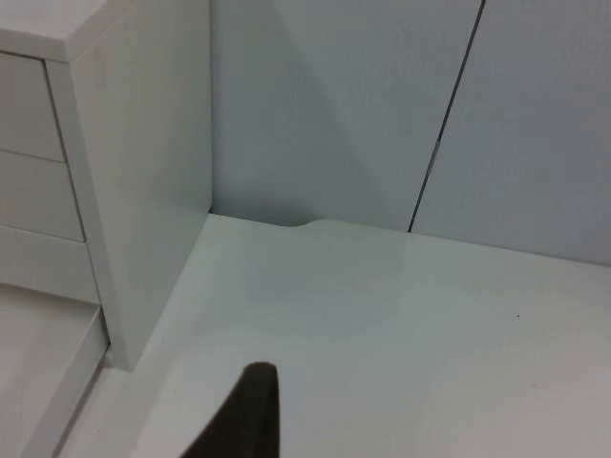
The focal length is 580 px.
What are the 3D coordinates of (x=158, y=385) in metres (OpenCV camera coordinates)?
(-0.140, 0.134, 0.559)

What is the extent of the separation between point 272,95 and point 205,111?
0.075m

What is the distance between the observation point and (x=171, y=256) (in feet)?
2.026

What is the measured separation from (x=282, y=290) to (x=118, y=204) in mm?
255

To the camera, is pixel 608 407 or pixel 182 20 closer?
pixel 182 20

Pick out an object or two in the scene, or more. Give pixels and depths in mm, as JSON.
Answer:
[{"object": "cabinet", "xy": [144, 172], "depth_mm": 489}]

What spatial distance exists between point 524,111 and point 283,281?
31.9cm

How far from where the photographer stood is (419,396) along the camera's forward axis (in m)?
0.581

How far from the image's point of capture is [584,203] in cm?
68.8

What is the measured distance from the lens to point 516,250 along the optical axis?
2.466 ft

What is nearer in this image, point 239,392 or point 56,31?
point 239,392

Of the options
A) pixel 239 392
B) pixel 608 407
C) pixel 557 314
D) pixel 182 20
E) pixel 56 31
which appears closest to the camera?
pixel 239 392

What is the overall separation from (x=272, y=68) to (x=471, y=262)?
338mm

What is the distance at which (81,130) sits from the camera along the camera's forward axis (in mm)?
369

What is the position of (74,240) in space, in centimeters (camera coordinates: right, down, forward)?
(-17.5, -0.4, 44.7)

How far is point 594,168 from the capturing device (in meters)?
0.652

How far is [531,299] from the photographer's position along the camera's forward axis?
69.4 centimetres

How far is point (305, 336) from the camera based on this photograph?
0.619m
